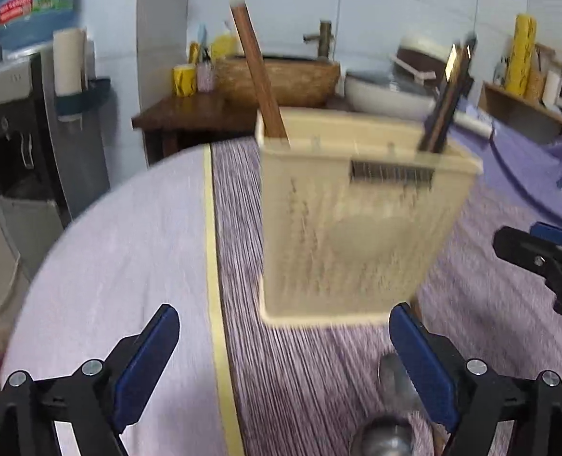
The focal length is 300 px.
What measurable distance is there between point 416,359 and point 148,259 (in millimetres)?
279

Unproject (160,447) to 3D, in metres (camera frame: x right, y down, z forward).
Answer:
(-0.081, 0.147, 0.146)

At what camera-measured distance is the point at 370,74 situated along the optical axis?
78.2cm

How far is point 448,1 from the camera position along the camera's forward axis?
805 mm

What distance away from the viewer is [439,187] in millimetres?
162

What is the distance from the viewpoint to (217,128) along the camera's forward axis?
2.450 feet

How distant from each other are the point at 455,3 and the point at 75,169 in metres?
1.544

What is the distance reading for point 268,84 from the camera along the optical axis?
0.182 metres

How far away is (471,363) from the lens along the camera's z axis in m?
0.065

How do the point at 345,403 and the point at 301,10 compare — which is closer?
the point at 345,403

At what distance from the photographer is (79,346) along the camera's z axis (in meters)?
0.196

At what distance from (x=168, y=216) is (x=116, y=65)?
0.687 m

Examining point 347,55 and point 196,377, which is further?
point 347,55

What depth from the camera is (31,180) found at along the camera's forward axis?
0.632 m

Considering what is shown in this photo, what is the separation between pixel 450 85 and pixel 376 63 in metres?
1.025

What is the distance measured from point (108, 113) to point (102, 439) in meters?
0.995

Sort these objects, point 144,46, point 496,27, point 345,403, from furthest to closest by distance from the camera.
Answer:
point 496,27 → point 144,46 → point 345,403

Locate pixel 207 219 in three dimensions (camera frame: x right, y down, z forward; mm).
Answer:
(-89, -10, 352)

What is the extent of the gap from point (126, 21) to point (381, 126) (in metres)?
0.842

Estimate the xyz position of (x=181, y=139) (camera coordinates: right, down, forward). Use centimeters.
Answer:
(-29.4, -26.2, 81.7)

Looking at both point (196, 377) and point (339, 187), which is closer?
point (339, 187)

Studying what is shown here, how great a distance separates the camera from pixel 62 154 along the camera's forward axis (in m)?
0.643

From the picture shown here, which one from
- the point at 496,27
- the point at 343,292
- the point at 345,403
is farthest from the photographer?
the point at 496,27
